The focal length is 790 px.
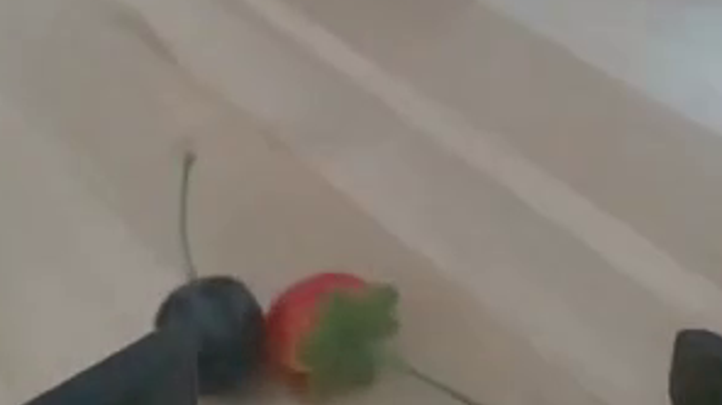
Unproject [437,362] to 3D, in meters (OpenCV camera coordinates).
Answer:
(0.017, 0.036, 0.180)

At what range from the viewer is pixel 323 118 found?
240mm

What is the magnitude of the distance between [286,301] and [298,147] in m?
0.07

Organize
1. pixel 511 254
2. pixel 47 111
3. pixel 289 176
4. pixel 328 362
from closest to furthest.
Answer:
pixel 328 362
pixel 511 254
pixel 289 176
pixel 47 111

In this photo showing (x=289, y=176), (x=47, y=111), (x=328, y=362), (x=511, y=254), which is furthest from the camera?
(x=47, y=111)

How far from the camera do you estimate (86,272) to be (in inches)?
7.90

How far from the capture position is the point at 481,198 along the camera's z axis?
0.21 meters

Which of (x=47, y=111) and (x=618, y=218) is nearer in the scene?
(x=618, y=218)

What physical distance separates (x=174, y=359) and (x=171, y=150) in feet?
0.48

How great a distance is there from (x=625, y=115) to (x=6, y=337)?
0.18 meters

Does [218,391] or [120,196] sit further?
[120,196]

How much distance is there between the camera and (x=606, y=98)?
24.2 cm

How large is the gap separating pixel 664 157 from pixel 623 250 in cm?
3.8

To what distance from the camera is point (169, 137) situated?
0.23 metres

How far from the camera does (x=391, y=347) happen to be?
0.600 feet

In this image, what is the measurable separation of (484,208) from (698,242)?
0.181 feet

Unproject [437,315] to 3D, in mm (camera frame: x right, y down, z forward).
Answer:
(18, 27, 189)

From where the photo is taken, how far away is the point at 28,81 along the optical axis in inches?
9.99

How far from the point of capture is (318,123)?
23.8 centimetres

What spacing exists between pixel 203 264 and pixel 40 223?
4.8 cm

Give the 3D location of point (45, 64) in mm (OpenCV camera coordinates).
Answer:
(-101, -44, 260)

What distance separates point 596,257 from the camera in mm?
200
